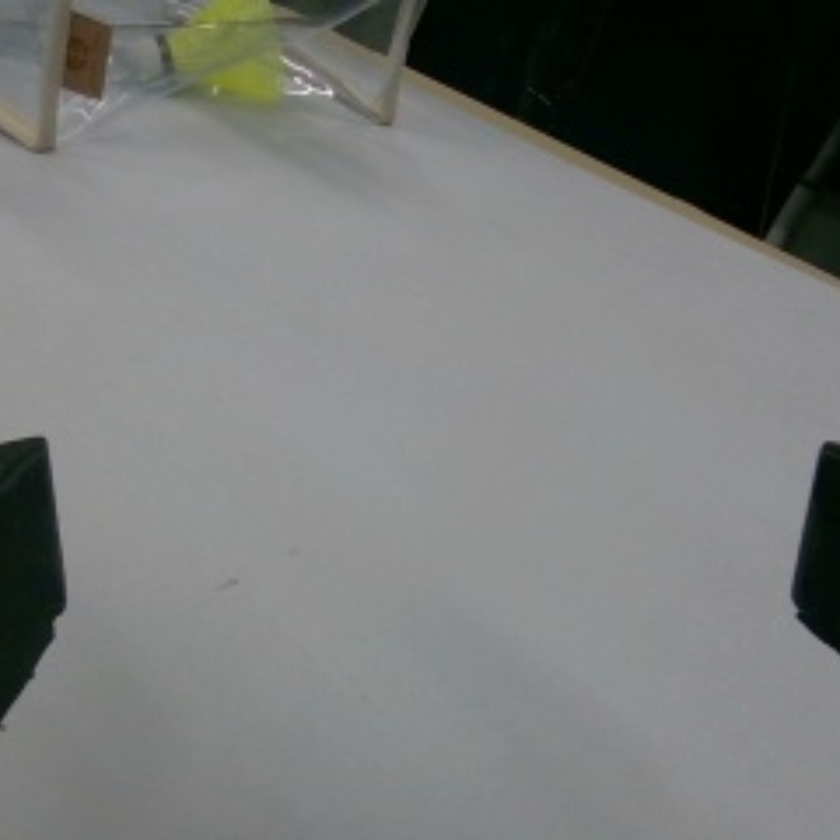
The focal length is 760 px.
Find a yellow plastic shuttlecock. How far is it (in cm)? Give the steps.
Location: (201, 47)
Endpoints: (173, 52), (278, 52)
Size in pixels = 278 − 173 = 105 px
True size ≈ 5.7 cm
Distance = focal length × true size / size in pixels = 760 × 5.7 / 105 = 41.3 cm
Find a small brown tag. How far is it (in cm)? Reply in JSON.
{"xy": [89, 43], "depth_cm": 32.0}
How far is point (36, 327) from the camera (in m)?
0.242
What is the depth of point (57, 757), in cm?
14.5
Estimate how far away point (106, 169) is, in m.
0.335
